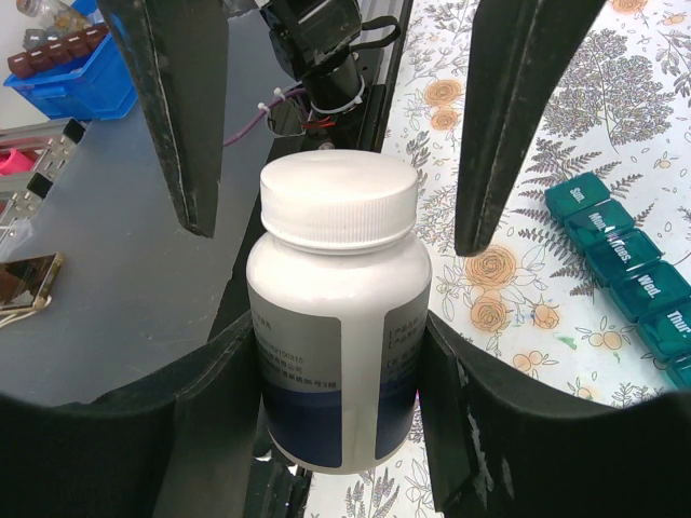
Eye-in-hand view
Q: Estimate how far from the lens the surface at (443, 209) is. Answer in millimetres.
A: 379 mm
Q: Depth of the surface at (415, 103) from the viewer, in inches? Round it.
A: 18 in
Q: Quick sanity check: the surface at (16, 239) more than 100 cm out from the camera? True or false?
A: false
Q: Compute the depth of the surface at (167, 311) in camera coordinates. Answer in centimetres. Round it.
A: 43 cm
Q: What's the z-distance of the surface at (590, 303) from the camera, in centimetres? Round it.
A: 30 cm
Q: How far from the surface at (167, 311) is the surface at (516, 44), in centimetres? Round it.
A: 42 cm
